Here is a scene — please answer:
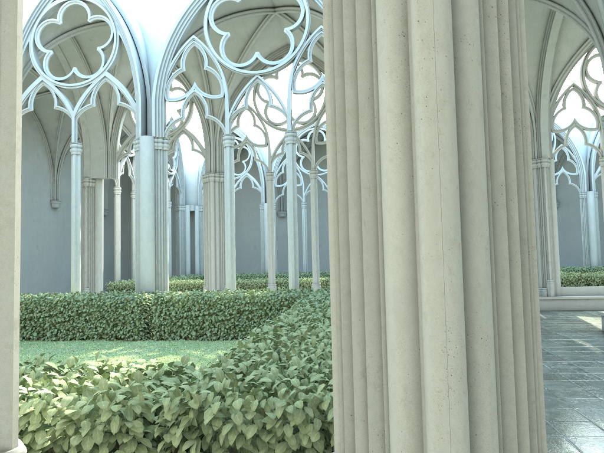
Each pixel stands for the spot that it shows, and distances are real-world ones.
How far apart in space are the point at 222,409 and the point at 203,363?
16.7ft

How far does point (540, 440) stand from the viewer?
1717 millimetres

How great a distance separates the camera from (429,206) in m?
1.54

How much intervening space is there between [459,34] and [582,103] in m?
14.9

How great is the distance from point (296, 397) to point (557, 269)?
529 inches

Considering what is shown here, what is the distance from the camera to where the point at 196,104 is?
15.7 meters

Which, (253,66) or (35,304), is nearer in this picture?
(35,304)

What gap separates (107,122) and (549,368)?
537 inches

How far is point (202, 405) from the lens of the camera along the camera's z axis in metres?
2.37

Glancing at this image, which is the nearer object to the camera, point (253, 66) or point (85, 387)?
point (85, 387)

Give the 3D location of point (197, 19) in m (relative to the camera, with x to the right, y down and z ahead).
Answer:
(-2.28, -4.53, 11.47)

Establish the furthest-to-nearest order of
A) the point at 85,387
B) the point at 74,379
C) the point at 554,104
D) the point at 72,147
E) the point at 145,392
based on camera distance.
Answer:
the point at 554,104 → the point at 72,147 → the point at 74,379 → the point at 85,387 → the point at 145,392

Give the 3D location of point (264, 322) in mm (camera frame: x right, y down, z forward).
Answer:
(-665, 1711, 9281)

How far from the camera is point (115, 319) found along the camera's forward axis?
9.66 m

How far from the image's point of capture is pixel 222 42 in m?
10.8

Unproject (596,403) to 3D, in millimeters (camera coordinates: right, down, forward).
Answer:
(2916, 1752, 5187)

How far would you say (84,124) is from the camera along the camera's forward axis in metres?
15.6

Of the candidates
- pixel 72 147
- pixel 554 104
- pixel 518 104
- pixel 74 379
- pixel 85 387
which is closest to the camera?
pixel 518 104

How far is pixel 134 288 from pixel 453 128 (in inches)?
619

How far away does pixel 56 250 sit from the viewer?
831 inches

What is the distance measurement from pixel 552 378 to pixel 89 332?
7702mm

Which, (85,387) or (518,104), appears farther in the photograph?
(85,387)

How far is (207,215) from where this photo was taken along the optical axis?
50.3ft
